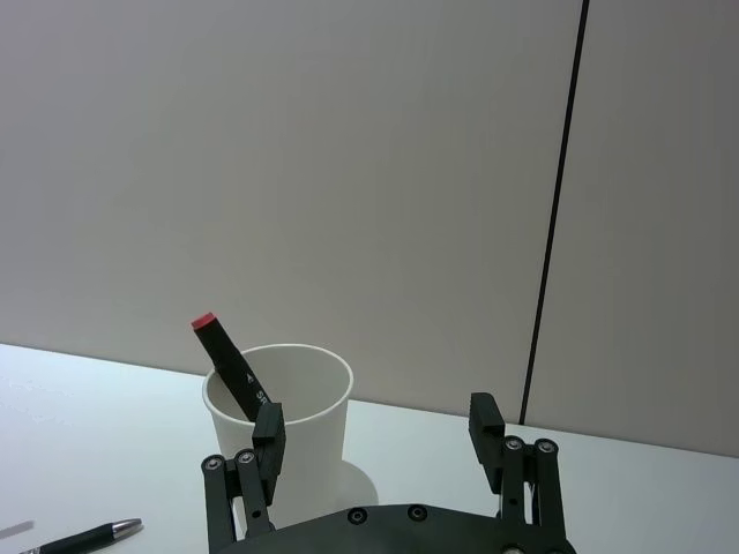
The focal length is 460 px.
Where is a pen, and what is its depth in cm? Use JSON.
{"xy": [234, 369], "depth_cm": 28.1}
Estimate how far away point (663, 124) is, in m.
0.304
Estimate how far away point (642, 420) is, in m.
0.384
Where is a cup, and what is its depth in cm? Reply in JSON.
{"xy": [306, 377], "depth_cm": 31.4}
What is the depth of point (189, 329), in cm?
47.4
